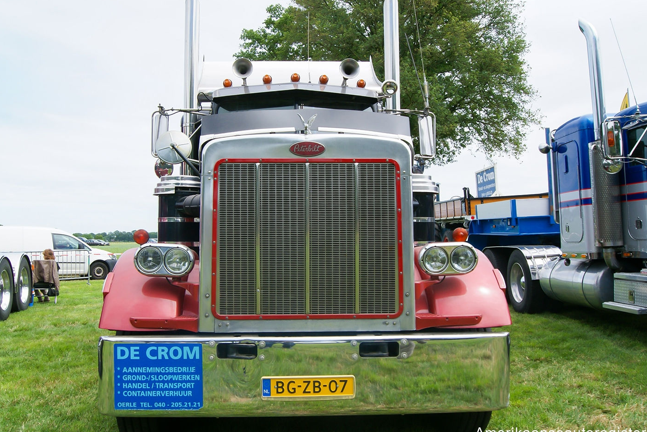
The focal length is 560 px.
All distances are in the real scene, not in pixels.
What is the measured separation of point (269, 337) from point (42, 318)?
7.84m

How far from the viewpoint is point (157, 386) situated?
10.2ft

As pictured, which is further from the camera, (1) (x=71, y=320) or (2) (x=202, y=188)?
(1) (x=71, y=320)

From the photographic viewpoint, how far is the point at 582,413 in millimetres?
4216

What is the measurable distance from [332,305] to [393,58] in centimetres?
353

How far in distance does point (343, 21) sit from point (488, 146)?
27.6 feet

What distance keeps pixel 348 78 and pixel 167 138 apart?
6.39 feet

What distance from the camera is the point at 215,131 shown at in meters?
4.49

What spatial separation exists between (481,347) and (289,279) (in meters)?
1.18

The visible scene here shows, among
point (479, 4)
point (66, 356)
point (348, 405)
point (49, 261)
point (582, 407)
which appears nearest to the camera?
point (348, 405)

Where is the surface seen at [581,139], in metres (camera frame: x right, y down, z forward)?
(3.41, -1.01, 7.37)

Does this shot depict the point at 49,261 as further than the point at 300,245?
Yes

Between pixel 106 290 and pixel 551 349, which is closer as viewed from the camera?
pixel 106 290

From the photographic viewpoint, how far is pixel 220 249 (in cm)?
333

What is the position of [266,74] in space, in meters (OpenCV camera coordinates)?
(-0.57, -1.41, 5.54)

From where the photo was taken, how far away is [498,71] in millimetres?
23487

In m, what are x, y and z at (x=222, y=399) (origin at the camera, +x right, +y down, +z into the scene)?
(-0.56, 1.03, 3.11)

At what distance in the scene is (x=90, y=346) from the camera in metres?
6.87

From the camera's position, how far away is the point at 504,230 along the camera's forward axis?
10.3m

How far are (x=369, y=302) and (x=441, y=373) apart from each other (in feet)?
1.90

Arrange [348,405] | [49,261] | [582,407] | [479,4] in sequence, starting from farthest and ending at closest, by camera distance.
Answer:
[479,4] > [49,261] > [582,407] > [348,405]

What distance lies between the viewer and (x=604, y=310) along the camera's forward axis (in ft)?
28.2

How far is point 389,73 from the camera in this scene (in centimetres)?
595
